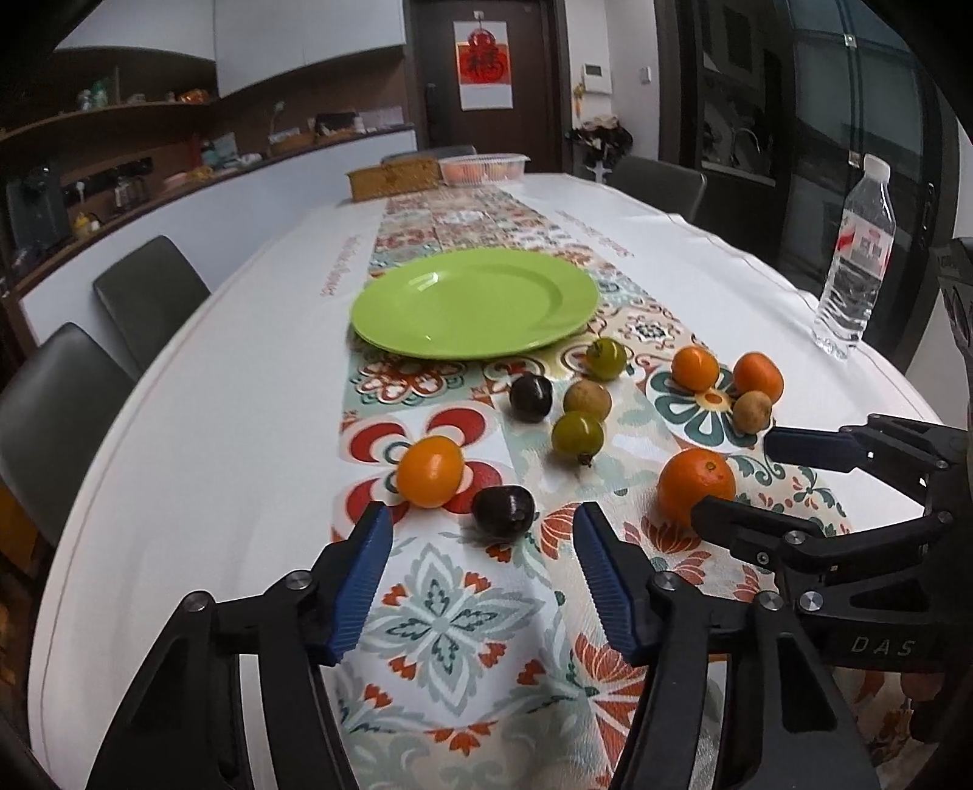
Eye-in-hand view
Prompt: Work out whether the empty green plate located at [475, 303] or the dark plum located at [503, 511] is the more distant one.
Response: The empty green plate, I'd say.

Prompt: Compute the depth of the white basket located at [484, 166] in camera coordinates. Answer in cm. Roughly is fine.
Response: It's about 88 cm away.

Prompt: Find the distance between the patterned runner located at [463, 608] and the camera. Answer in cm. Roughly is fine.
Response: Around 14 cm.

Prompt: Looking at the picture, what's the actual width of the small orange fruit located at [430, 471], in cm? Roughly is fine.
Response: Somewhere near 3 cm.

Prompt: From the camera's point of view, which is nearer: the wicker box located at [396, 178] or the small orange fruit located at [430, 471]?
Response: The closer one is the small orange fruit.

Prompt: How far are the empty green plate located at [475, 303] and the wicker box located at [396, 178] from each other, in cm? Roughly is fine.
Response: My estimate is 81 cm.

